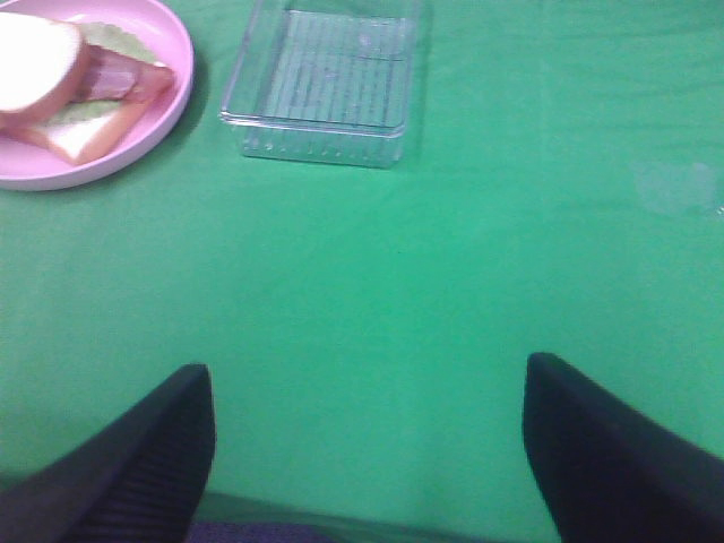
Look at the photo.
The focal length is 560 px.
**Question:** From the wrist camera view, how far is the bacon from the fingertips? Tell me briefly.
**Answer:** About 404 millimetres straight-line.

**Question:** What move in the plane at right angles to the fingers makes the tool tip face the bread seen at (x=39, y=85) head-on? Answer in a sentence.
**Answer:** Move 221 millimetres to the left and 38 millimetres up.

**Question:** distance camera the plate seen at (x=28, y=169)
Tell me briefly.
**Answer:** 425 millimetres.

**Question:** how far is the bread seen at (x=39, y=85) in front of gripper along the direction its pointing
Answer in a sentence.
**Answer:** It's 321 millimetres.

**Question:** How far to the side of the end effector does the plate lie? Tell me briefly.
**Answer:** Maybe 241 millimetres to the left.

